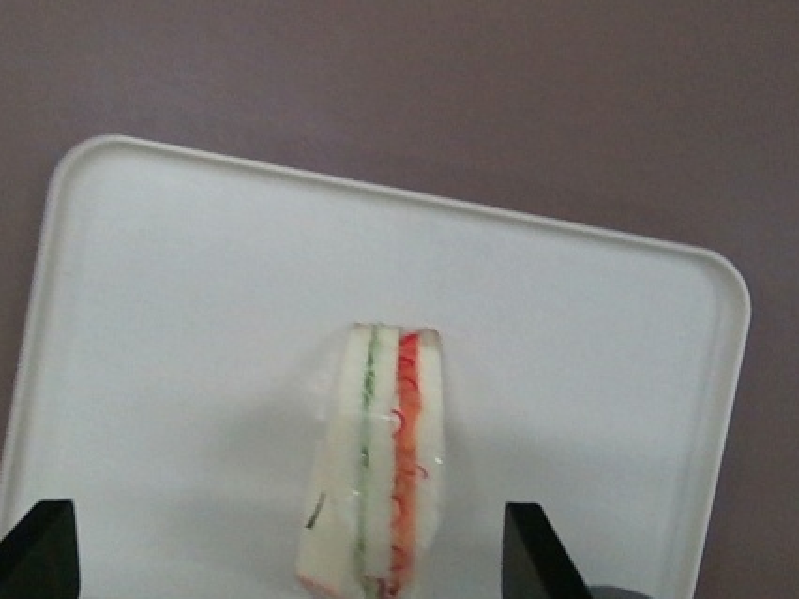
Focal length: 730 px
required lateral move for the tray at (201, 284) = left
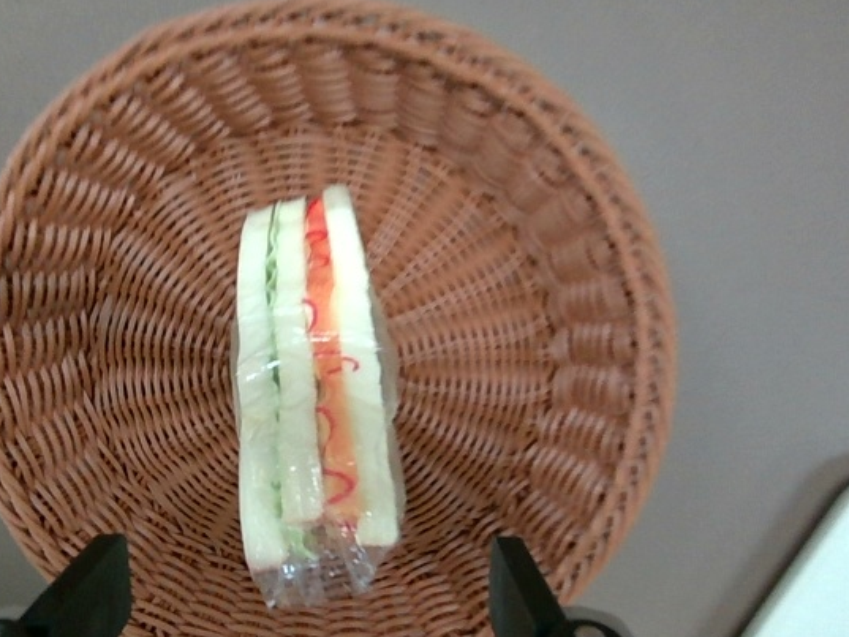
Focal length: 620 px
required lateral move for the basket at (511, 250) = right
